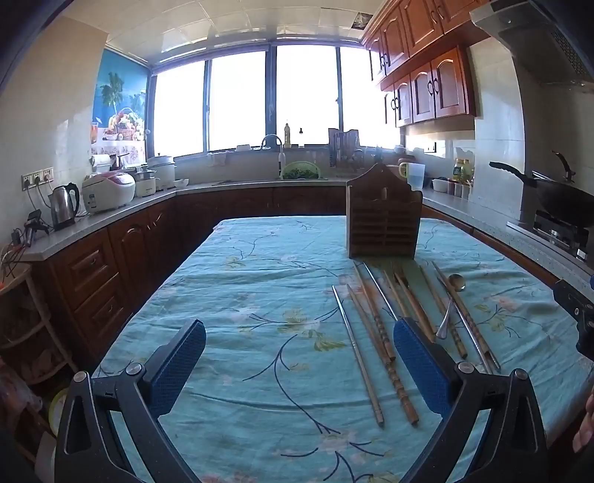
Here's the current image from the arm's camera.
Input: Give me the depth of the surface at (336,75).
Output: Approximately 1.70 m.
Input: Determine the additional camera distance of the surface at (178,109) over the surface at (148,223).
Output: 0.65 m farther.
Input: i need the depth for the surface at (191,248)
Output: 1.56 m from the camera.
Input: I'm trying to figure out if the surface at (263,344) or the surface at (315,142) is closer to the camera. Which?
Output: Going with the surface at (263,344).
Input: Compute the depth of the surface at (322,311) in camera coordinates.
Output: Estimated at 0.29 m.
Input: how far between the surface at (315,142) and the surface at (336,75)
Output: They're about 0.77 m apart.
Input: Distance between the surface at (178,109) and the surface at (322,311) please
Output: That's roughly 2.50 m.
